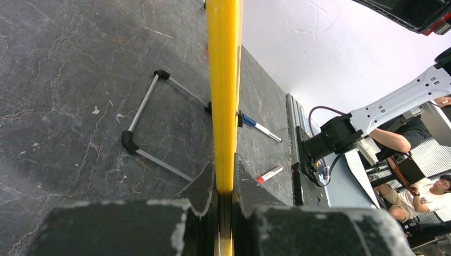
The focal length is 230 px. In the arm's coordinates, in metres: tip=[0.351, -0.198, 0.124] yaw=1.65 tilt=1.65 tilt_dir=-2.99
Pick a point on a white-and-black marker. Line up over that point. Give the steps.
White-and-black marker: at (248, 120)
Spot straight below the gripper: (142, 217)
Error right in the image ~ 0.165 m
Error up in the image ~ 0.255 m
Image right, in the arm's axes = (cos(yaw), sin(yaw)) = (cos(1.65), sin(1.65)) = (-0.079, 0.997)
Image up, in the arm's axes = (-sin(yaw), cos(yaw)) = (-0.997, -0.079)
Move = error right * image right + error up * image up = 0.165 * (-0.079, 0.997) + 0.255 * (-0.997, -0.079) = (-0.267, 0.144) m
Goal = tip + move = (0.351, -0.198) + (-0.267, 0.144) = (0.084, -0.054) m
Length of the move = sqrt((-0.267)**2 + 0.144**2) = 0.303 m
Already lined up (within 0.02 m)? 0.303 >= 0.02, so no
